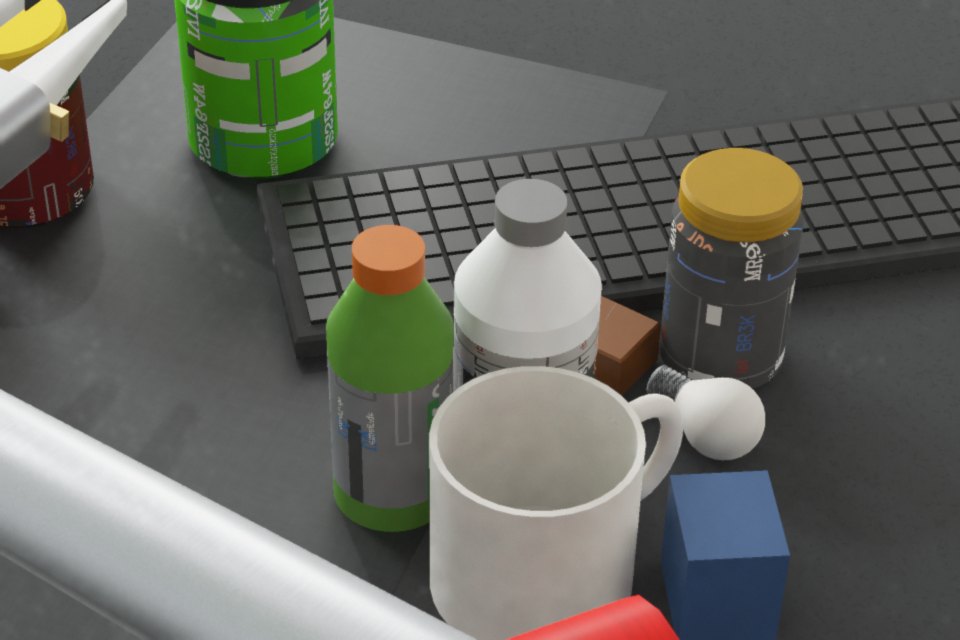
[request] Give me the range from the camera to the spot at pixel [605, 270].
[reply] 102.6cm.
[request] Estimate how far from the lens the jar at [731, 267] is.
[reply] 92.1cm.
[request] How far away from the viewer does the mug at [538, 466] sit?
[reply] 89.8cm.
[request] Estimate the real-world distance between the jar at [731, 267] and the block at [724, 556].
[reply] 15.4cm.
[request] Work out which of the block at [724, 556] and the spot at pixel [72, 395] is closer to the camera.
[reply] The block at [724, 556].
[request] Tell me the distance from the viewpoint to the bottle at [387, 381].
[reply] 84.7cm.
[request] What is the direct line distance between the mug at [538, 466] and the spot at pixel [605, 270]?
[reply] 16.0cm.
